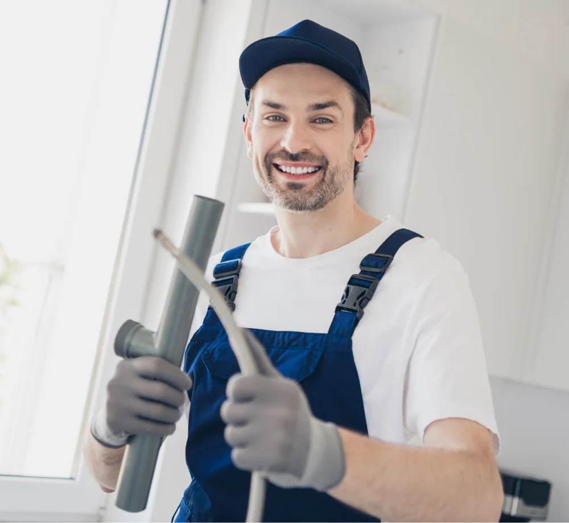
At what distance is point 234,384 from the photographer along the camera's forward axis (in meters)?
0.57

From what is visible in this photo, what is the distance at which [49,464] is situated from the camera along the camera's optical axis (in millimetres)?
1898

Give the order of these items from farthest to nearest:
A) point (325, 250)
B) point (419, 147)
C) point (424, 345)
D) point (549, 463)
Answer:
point (549, 463) > point (419, 147) > point (325, 250) > point (424, 345)

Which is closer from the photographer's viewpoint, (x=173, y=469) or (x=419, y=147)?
(x=173, y=469)

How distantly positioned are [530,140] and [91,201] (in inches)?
56.9

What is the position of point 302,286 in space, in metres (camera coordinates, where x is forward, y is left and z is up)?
(1.23, -0.03, -0.04)

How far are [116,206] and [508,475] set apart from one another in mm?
1420

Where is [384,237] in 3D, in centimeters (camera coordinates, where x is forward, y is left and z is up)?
(124, -18, 4)

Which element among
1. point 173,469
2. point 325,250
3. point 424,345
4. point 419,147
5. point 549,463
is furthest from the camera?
point 549,463

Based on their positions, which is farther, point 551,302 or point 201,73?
point 551,302

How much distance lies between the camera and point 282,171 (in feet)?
4.10

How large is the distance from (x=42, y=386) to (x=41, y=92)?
2.66ft

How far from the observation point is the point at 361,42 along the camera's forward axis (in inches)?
88.9

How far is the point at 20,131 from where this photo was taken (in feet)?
6.21

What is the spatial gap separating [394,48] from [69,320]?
1.26 meters

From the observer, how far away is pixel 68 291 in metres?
1.97

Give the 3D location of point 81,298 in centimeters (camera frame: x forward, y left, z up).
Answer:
(193, 56, -10)

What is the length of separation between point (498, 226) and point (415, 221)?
0.41m

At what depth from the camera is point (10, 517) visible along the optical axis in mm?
1729

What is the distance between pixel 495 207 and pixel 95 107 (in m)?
1.29

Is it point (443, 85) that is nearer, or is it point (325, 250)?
point (325, 250)

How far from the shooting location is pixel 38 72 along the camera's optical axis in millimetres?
1898

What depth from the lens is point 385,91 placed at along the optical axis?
2.06 metres
